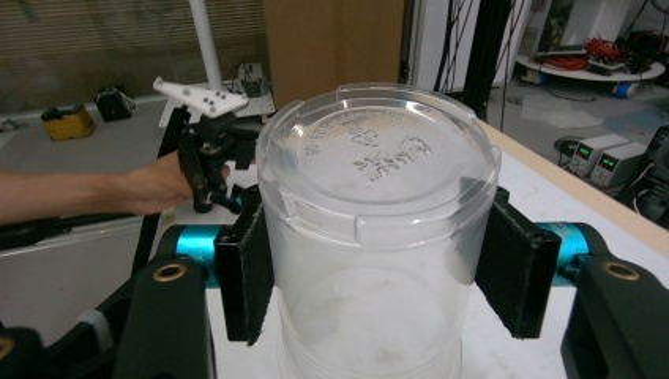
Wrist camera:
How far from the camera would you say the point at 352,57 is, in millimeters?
Depth: 1960 mm.

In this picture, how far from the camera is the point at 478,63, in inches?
53.8 in, roughly.

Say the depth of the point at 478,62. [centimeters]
Its depth is about 136.4 cm.

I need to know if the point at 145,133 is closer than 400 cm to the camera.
yes

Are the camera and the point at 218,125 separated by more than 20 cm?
yes

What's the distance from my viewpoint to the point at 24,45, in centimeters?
About 181.5 cm.

